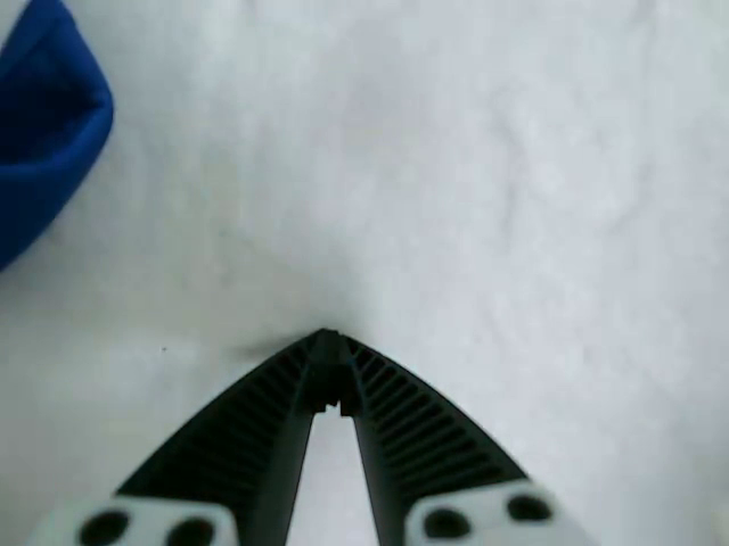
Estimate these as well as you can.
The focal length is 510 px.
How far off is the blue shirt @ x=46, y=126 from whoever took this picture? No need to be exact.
10 cm
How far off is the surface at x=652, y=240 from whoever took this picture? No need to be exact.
11 cm
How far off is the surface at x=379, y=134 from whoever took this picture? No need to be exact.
11 cm
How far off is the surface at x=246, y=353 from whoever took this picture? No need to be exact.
12 cm
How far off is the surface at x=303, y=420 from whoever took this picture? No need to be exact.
10 cm
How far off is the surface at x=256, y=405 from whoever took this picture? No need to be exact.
10 cm
